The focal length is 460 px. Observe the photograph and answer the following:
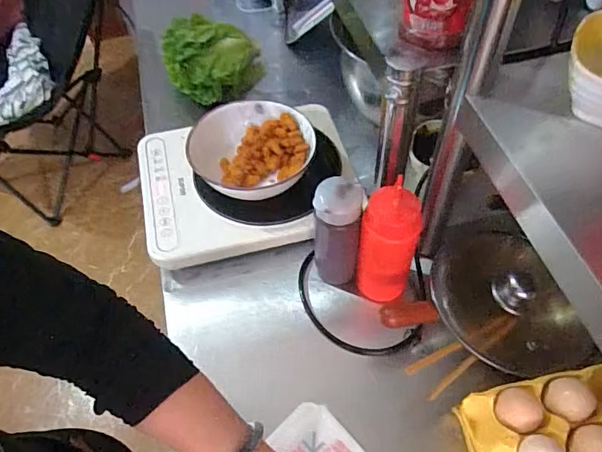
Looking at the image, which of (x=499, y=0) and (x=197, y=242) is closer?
(x=499, y=0)

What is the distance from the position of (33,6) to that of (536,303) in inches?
67.93

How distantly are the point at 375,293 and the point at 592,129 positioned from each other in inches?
11.18

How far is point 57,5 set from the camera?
1567mm

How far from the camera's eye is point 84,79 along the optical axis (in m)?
1.639

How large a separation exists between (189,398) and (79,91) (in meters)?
1.596

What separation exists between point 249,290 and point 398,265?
21.3 centimetres

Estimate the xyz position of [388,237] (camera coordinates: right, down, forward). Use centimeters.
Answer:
(9.2, 1.3, 49.0)

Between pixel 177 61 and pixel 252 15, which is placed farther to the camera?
pixel 252 15

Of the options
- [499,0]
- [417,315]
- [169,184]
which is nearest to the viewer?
[499,0]

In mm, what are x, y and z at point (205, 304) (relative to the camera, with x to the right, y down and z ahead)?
(-129, 106, 618)

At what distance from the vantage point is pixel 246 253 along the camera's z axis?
0.648 meters

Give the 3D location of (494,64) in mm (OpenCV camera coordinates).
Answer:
(178, -147, 441)

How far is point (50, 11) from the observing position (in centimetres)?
156.7

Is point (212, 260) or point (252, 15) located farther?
point (252, 15)

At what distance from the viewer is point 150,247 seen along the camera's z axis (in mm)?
620

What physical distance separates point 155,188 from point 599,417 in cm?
61.0

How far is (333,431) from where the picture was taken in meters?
0.487

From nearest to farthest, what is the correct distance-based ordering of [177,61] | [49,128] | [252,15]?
[177,61]
[252,15]
[49,128]

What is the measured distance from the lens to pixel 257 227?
2.079 ft

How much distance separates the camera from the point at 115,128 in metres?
1.757

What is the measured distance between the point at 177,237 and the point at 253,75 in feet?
1.345

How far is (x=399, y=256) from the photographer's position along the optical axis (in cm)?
50.9
